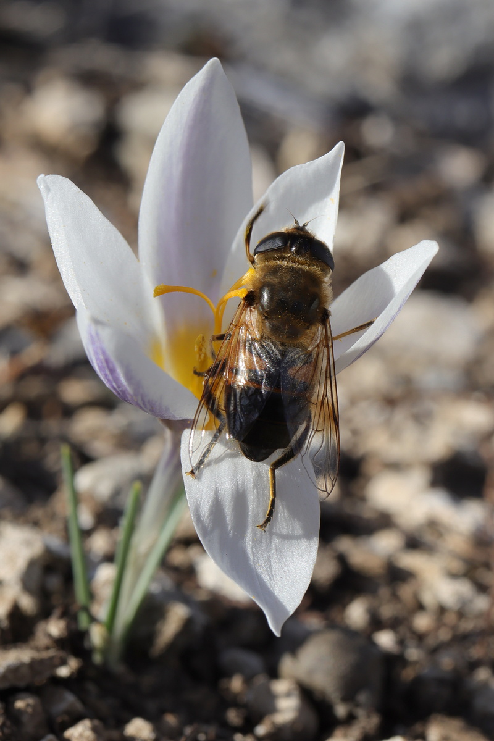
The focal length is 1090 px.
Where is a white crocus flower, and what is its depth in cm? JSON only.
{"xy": [176, 322], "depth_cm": 7.4}
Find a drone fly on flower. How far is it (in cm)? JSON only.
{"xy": [275, 362], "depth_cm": 6.4}
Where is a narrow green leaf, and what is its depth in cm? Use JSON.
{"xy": [76, 541], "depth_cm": 7.1}
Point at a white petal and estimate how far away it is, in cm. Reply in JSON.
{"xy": [195, 186], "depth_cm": 7.2}
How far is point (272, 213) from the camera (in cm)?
7.2
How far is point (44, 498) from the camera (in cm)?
9.1
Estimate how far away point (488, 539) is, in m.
0.09
